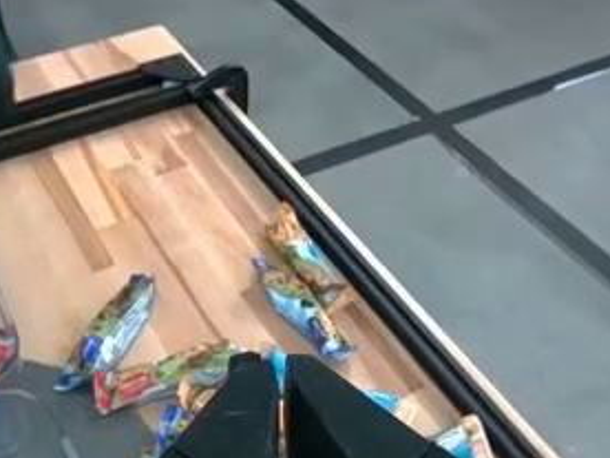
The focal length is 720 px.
Depth reading at the spot at pixel column 242, row 58? Tell me briefly.
=> About 2.55 m.
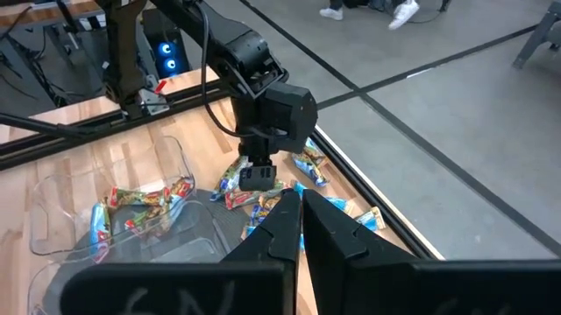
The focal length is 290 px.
Depth reading at the spot at pixel column 395, row 120? Tell me briefly.
=> About 2.03 m.
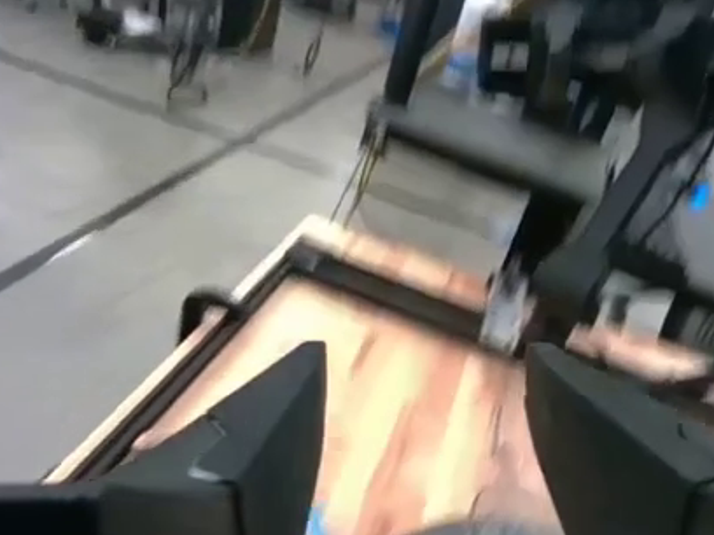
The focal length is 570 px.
Depth reading at the spot at pixel column 324, row 369? Tell me briefly.
=> About 0.10 m.
